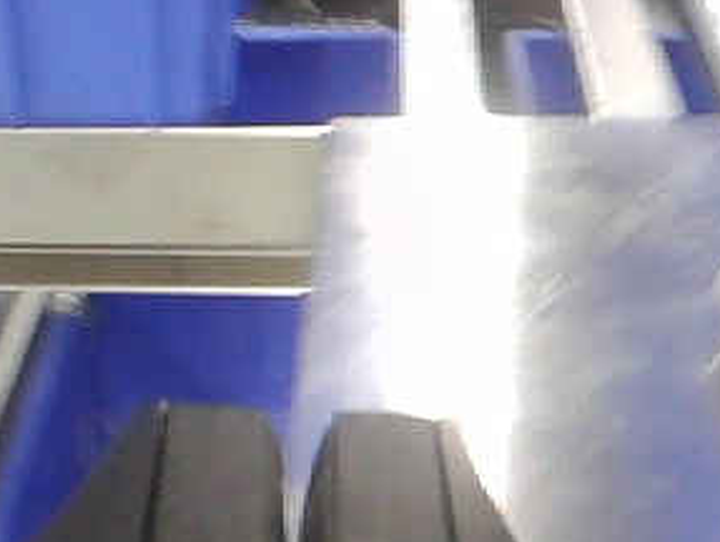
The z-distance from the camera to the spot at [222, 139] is 57.5 centimetres.
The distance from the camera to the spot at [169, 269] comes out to 63.0 centimetres.
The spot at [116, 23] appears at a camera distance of 53.9 centimetres.
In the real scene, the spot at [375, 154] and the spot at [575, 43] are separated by 16.3 centimetres, point to point.
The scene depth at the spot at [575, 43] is 63.6 centimetres.
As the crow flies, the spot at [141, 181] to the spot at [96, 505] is 50.2 centimetres.
